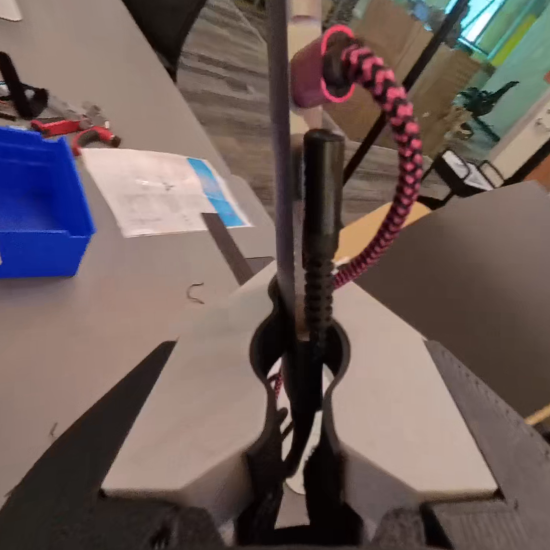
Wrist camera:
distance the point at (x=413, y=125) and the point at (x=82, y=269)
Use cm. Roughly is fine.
65 cm
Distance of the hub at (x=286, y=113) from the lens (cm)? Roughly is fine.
8 cm
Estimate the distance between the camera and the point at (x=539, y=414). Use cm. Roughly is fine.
43 cm
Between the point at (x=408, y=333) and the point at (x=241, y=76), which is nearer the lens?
The point at (x=408, y=333)
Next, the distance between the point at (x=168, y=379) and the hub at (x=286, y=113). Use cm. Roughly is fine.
6 cm
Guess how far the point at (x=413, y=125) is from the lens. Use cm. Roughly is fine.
8 cm
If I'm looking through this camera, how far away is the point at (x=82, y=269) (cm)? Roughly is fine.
64 cm
